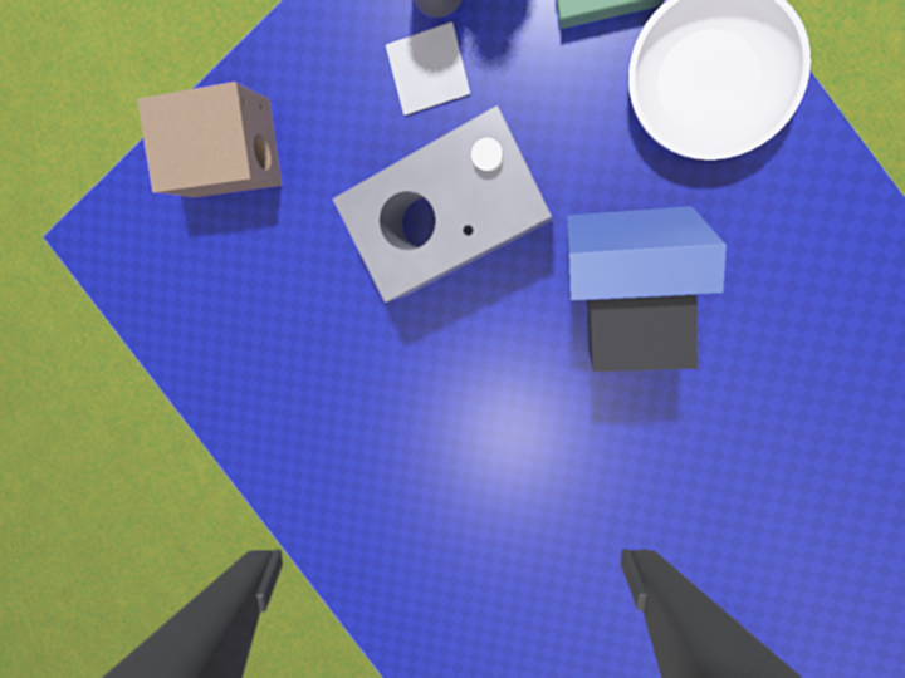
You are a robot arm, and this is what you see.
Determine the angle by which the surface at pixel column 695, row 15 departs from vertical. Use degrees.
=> 50
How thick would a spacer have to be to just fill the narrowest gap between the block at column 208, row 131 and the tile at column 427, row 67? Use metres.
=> 0.099
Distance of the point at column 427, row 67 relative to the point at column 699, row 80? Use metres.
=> 0.190
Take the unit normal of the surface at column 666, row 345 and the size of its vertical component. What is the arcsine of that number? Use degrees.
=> 90
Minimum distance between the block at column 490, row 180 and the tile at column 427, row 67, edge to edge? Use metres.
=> 0.031
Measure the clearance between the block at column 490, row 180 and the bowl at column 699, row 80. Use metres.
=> 0.078
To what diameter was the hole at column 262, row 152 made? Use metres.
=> 0.026
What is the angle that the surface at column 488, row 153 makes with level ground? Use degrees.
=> 0
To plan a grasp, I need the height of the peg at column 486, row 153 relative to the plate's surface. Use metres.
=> 0.009
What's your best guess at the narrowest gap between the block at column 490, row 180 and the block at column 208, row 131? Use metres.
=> 0.066
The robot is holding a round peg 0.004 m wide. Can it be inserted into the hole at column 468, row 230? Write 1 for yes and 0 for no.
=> 1
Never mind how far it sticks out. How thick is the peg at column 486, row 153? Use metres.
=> 0.019
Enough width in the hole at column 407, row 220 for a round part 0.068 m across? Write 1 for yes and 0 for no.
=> 0
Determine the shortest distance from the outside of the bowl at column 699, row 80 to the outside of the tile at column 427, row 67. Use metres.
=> 0.111
